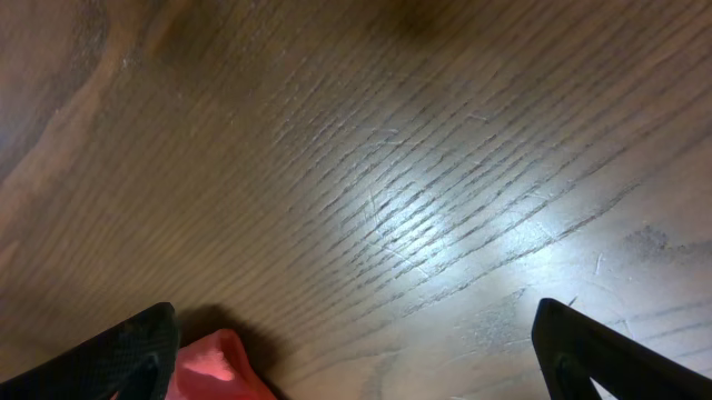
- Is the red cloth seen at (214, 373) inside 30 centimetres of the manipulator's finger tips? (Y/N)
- Y
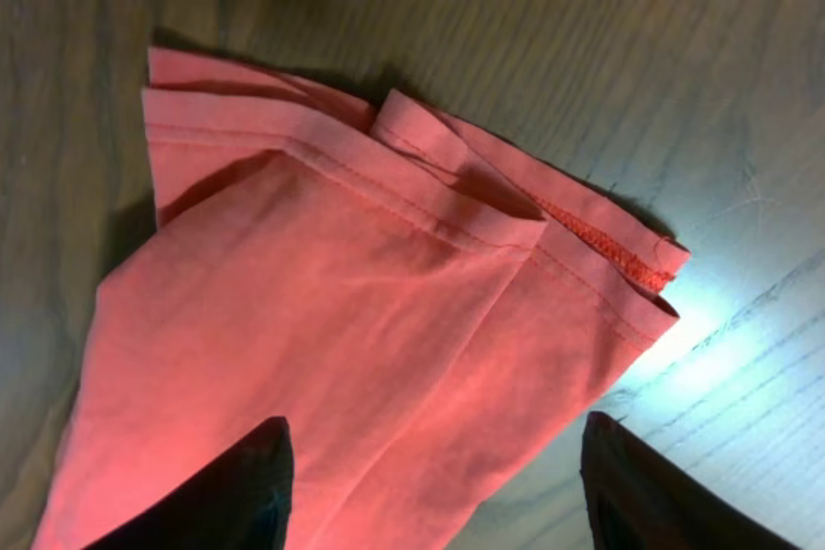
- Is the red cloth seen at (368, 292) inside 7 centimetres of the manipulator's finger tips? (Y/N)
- N
